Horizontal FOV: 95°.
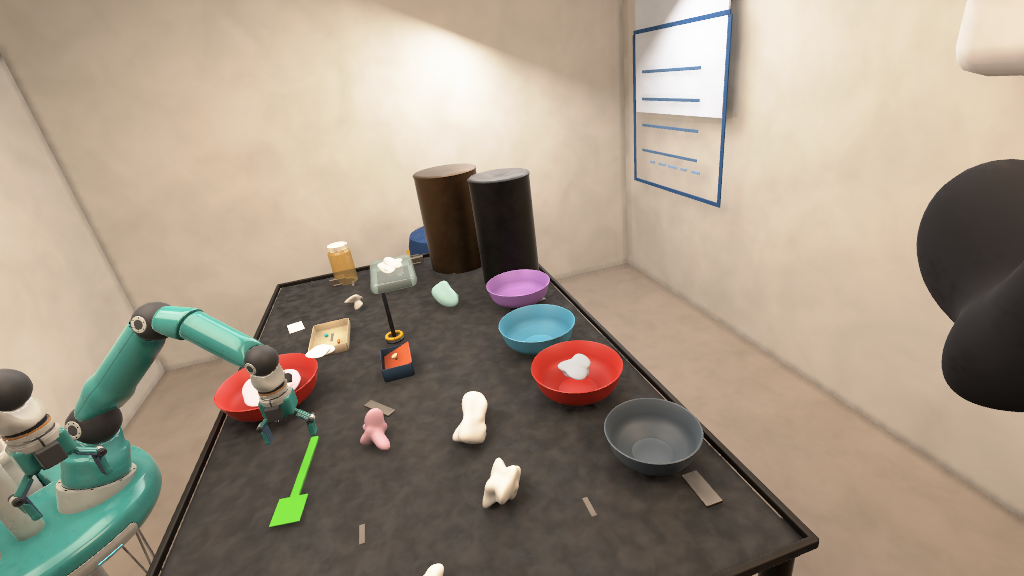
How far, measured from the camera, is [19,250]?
2345mm

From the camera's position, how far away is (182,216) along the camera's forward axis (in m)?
3.050

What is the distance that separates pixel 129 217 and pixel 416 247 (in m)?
1.809

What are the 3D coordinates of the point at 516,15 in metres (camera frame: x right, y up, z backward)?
(0.030, 1.836, -3.161)

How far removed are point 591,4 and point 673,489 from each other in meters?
3.303

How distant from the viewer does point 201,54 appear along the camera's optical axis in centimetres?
276.7

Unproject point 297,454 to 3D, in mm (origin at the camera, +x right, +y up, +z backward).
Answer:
(-581, -451, -1271)

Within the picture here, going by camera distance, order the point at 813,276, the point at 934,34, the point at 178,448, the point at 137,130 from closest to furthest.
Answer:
the point at 934,34 < the point at 813,276 < the point at 178,448 < the point at 137,130

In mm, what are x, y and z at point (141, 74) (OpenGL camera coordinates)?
(-2151, 1239, -2723)

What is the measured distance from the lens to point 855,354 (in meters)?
2.157

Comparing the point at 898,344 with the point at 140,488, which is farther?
the point at 898,344

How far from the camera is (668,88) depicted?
2924 millimetres

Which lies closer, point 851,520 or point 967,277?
point 967,277

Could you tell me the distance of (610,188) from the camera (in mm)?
3833

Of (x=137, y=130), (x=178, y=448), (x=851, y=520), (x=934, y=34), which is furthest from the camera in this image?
(x=137, y=130)

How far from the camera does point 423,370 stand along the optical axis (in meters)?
1.568

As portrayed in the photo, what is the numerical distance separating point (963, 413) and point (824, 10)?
167.7cm

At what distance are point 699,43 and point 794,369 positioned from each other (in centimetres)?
185.1

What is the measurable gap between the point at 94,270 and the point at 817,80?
4.050 m

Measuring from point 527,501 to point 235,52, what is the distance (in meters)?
3.086

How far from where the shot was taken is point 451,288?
1979 mm

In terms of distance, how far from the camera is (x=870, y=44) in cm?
179.1

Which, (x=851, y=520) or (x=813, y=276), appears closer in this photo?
(x=851, y=520)
